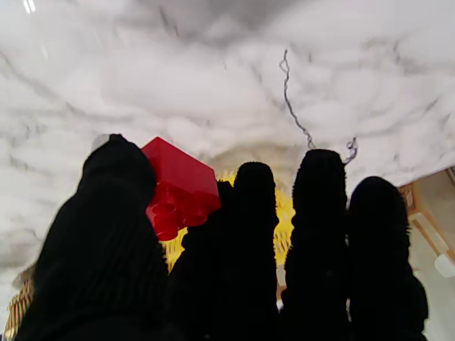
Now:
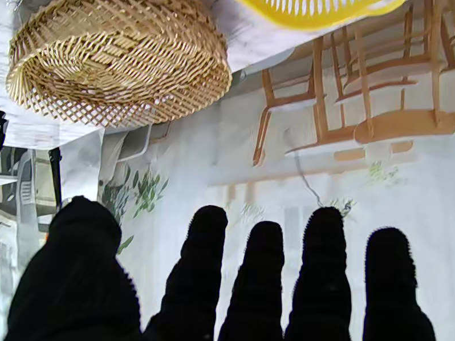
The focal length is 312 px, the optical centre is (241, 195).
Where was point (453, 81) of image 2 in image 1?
hidden
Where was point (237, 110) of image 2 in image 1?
hidden
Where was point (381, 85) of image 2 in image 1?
hidden
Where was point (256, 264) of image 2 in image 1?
on the gripper
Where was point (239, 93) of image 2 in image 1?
hidden
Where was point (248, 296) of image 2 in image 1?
on the gripper
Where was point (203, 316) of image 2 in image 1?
on the gripper
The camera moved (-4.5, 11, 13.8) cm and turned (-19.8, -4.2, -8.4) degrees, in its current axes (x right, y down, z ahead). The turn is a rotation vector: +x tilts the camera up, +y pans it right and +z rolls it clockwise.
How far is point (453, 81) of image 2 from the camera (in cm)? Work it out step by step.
Match in image 1: hidden, so can't triangulate
Depth ≈ 58.4 cm
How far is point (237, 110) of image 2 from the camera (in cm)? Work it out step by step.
Match in image 1: hidden, so can't triangulate
Depth ≈ 82.8 cm
